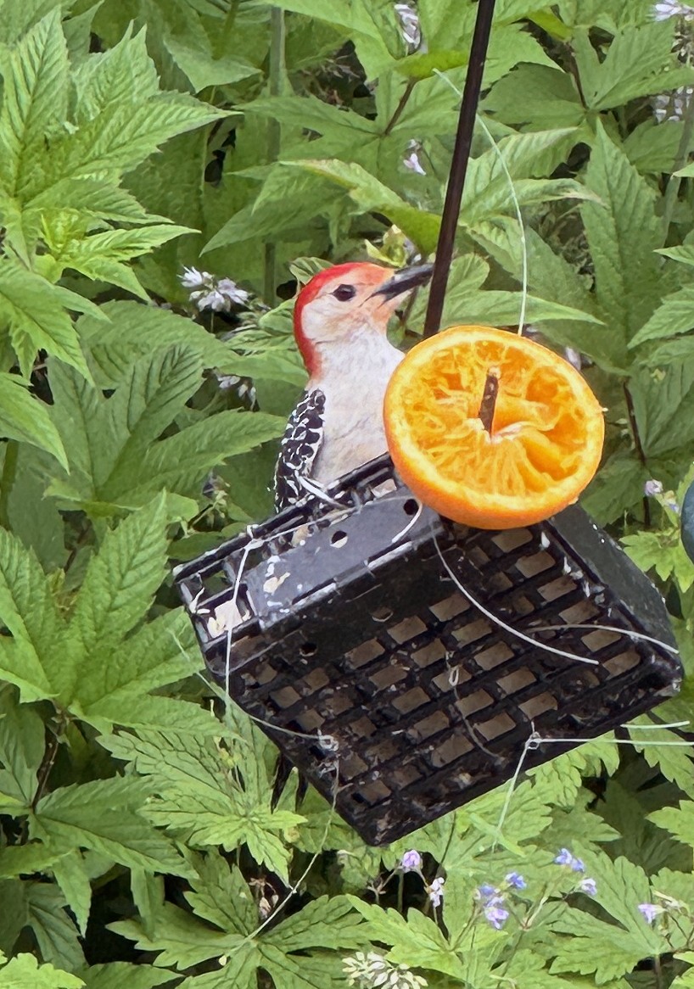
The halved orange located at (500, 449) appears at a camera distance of 59 cm.
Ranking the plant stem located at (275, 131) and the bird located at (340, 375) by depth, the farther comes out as the plant stem.
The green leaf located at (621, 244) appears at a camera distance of 95 cm.
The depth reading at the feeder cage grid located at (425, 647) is 67 cm.
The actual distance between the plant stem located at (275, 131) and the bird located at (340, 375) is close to 40 cm.
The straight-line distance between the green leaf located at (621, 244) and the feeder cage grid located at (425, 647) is 36 cm.
